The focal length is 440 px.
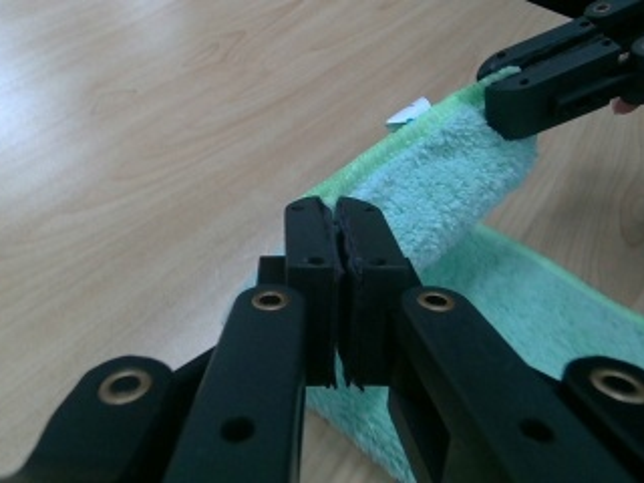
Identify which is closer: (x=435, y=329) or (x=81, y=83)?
(x=435, y=329)

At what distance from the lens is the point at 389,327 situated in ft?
0.264

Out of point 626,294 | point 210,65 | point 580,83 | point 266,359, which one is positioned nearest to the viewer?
point 266,359

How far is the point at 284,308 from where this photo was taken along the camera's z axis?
0.073 meters

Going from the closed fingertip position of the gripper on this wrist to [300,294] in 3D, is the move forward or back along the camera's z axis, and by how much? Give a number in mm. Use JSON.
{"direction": "back", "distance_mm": 36}

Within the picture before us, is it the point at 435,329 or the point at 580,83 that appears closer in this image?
the point at 435,329

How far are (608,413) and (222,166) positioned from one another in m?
0.210

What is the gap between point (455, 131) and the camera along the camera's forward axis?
14.5 cm

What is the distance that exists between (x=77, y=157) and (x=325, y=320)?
201 mm

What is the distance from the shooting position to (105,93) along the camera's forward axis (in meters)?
0.257

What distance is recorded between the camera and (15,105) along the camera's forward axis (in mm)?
241

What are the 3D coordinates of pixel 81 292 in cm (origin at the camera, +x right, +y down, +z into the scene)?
(-10.3, 2.2, 18.1)

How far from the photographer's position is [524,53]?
0.158 metres

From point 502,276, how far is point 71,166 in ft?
0.730

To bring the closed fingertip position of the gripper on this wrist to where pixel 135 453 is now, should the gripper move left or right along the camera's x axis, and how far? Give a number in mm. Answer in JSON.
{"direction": "left", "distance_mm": 25}

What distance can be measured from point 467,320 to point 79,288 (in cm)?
17.0

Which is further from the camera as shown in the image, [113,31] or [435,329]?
[113,31]

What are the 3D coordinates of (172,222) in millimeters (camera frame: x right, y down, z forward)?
(-73, -9, 208)

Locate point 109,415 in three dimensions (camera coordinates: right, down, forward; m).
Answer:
(-0.026, 0.022, 0.053)

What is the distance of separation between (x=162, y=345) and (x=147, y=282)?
0.100 feet

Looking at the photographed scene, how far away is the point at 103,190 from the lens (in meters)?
0.214

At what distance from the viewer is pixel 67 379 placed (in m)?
0.160

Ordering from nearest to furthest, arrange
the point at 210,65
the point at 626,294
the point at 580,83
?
the point at 580,83
the point at 626,294
the point at 210,65

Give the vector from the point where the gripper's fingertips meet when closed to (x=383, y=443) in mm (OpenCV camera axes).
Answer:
(18, 70, 44)

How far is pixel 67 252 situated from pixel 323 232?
0.150 metres

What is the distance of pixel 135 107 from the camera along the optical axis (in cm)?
25.2

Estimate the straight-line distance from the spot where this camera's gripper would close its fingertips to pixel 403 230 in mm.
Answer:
20
